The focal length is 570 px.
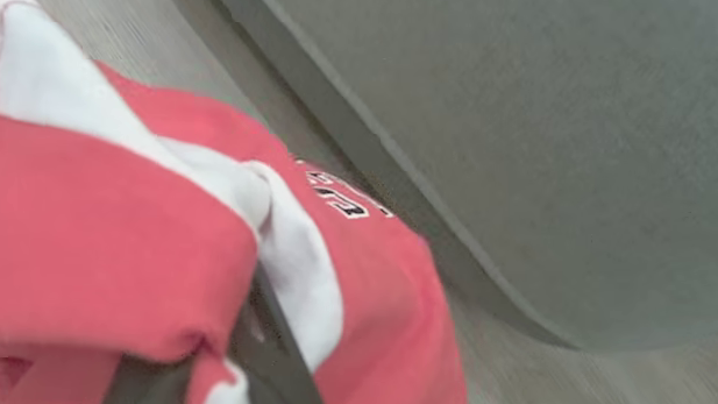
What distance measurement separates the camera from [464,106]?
352mm

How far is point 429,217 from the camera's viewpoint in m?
0.423

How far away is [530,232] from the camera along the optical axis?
0.372 meters

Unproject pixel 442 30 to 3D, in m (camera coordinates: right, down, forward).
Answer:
(0.045, -0.096, 0.336)

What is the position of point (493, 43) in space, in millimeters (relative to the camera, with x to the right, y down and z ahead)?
(69, -84, 324)

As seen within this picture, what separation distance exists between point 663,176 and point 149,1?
418 mm

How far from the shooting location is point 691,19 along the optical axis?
28.0 cm

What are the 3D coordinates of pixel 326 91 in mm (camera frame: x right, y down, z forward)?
(-24, -81, 420)

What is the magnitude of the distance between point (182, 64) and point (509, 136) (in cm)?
28.9

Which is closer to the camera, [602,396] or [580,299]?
[580,299]

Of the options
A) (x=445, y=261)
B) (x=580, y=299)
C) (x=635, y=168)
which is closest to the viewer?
(x=635, y=168)

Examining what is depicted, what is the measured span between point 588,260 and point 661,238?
4.1cm

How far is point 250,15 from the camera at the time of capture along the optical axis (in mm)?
435

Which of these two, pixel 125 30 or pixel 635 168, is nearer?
pixel 635 168

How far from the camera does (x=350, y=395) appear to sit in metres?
0.109

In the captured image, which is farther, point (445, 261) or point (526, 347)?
point (526, 347)

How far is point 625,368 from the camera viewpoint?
0.601m

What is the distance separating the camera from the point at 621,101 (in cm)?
30.7

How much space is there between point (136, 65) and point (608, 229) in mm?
367

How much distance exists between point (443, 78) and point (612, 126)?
0.297ft

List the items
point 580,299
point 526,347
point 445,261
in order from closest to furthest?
1. point 580,299
2. point 445,261
3. point 526,347

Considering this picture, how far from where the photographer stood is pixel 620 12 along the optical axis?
0.949 feet
